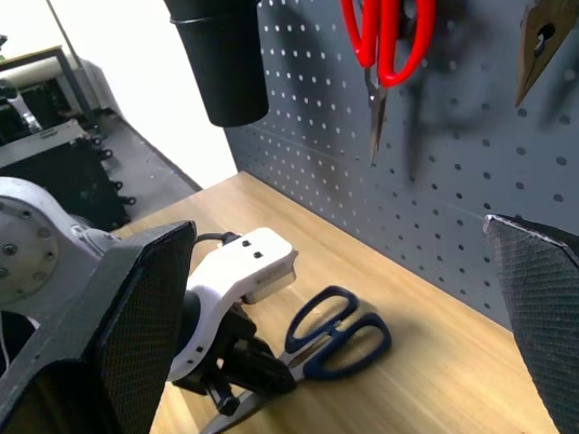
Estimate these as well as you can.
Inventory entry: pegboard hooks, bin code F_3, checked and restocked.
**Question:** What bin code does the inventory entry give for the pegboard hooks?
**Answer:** F_3

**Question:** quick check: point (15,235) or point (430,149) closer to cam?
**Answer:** Point (15,235).

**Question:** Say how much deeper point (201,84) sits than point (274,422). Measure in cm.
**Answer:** 5.7 centimeters.

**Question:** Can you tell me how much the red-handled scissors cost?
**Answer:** No, I can't tell their price from what I see.

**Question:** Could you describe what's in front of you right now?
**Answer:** I see a wooden work surface beside a grey pegboard, where red-handled scissors, a pointed tool and a black container are mounted. A white and black robotic arm with a gripper is next to a pair of dark blue-handled scissors on the surface. Dark equipment stands on a grey floor in the background.

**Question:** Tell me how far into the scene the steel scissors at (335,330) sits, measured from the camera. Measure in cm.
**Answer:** 38.2 centimeters.

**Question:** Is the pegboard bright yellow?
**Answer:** No, the pegboard is grey.

